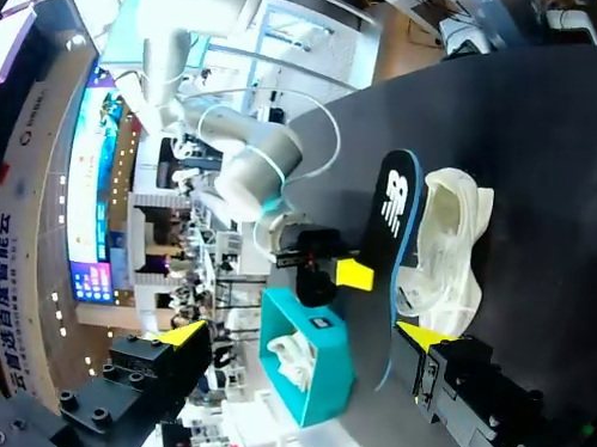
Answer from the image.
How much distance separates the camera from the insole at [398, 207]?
21.5 cm.

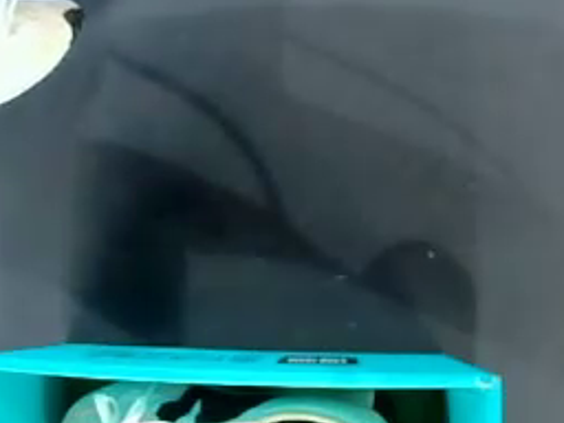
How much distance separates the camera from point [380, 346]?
37.9 cm.

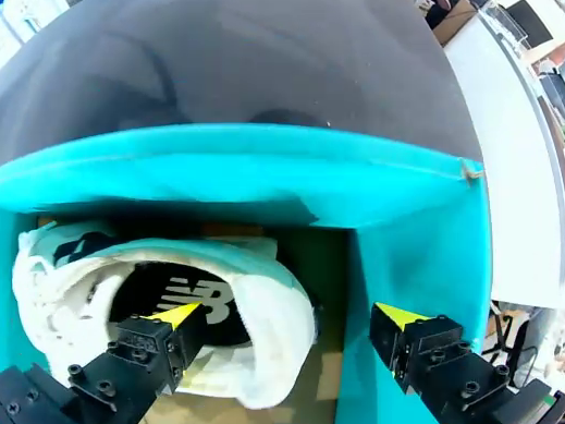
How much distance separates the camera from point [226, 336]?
12.6 cm.

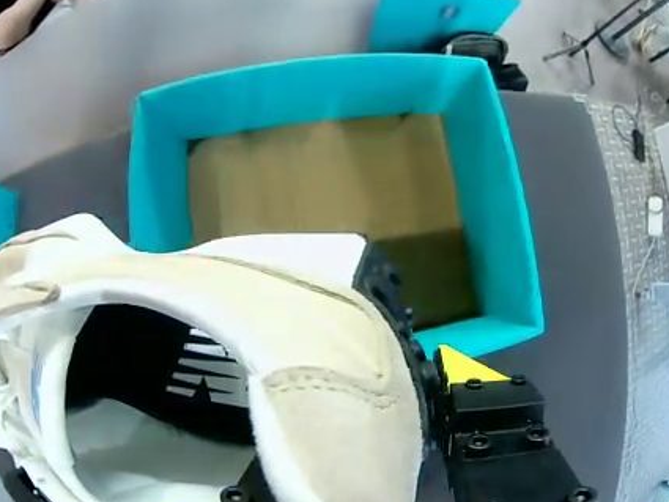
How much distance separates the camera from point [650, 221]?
119.9 cm.

